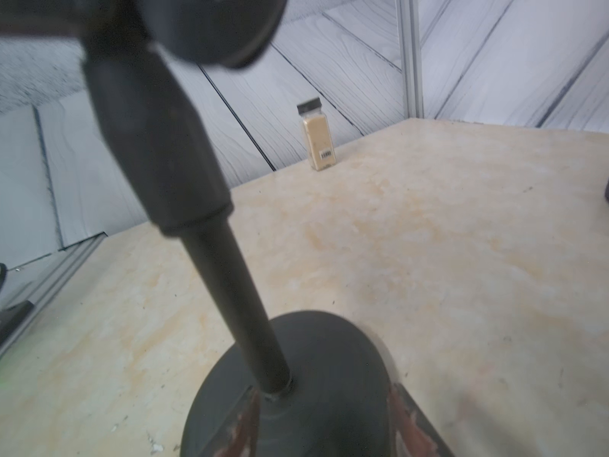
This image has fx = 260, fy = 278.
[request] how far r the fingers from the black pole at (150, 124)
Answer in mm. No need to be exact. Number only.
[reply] 95
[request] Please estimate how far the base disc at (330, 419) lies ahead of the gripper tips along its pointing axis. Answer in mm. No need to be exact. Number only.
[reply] 11
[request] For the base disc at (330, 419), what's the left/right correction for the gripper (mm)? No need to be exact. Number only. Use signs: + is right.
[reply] +2
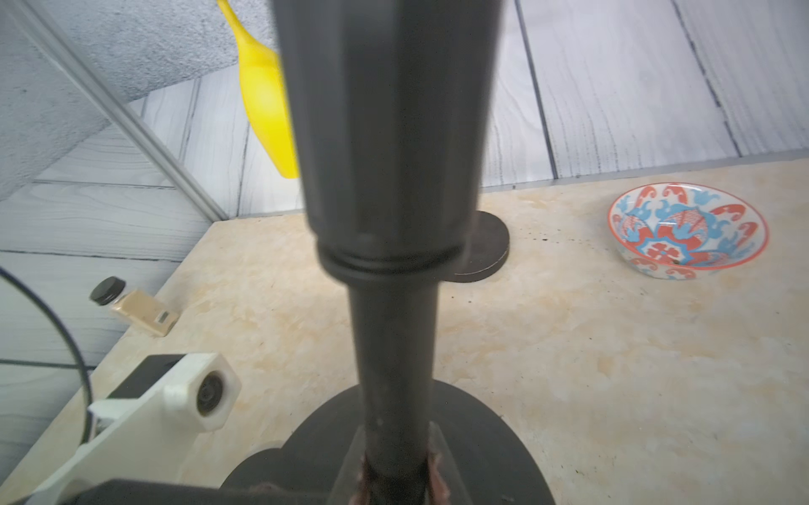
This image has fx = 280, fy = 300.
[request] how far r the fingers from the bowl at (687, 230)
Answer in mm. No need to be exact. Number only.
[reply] 395
